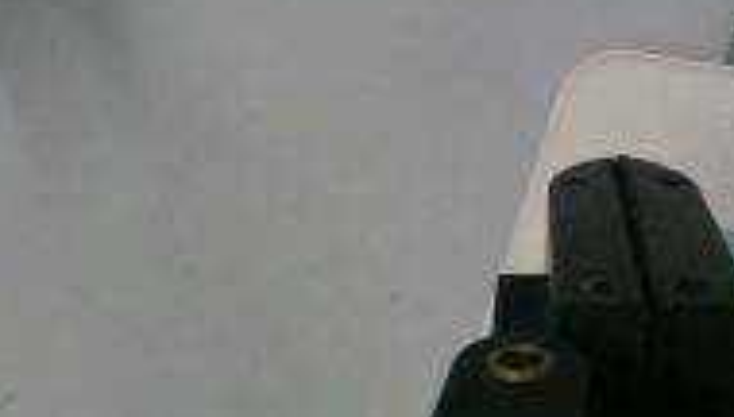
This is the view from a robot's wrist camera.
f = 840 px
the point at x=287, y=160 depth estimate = 0.228 meters
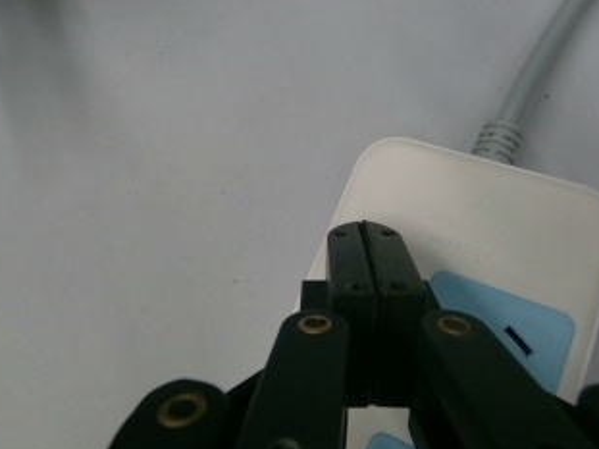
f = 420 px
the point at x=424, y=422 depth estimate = 0.067 meters
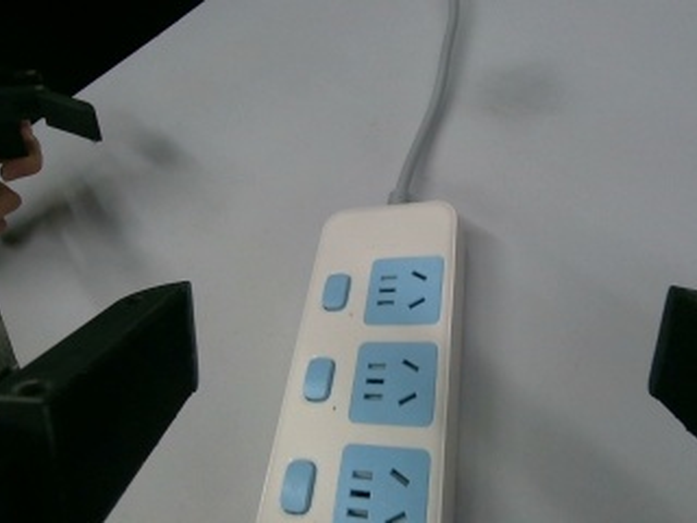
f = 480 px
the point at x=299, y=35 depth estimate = 0.429 meters
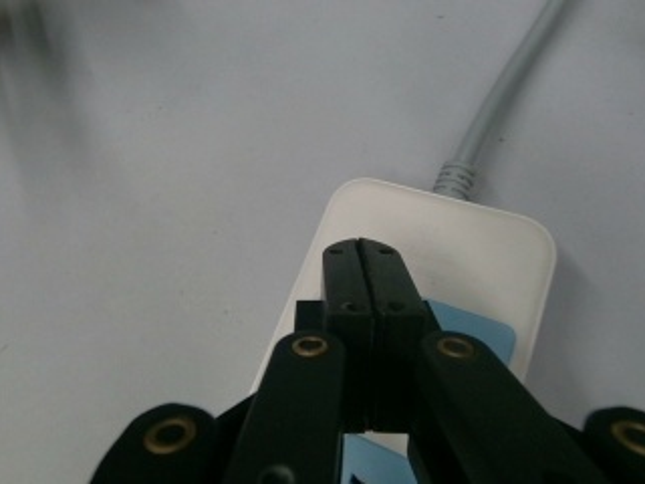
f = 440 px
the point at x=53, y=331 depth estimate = 0.190 meters
